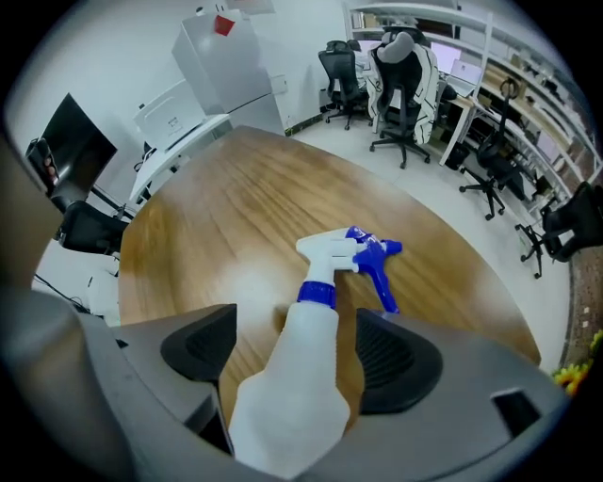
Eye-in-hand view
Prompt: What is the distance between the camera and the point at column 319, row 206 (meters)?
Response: approx. 0.181 m

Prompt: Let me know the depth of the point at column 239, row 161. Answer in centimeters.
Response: approx. 28.0 cm

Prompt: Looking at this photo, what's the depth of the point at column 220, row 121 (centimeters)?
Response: approx. 49.9 cm

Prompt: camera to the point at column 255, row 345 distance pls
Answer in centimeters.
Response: approx. 12.3 cm

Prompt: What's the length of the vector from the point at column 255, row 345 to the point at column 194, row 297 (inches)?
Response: approx. 4.2 in

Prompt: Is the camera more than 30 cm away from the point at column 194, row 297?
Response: no

